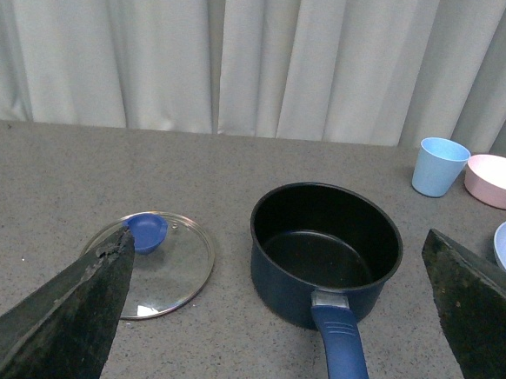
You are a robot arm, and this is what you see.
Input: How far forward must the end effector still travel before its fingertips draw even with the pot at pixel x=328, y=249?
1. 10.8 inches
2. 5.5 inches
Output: 1. 10.8 inches
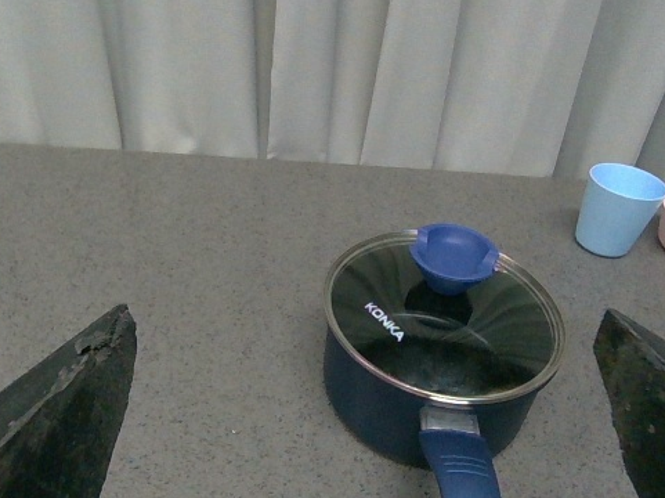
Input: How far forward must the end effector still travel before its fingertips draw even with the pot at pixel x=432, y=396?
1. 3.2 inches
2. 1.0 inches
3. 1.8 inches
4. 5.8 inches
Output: 4. 5.8 inches
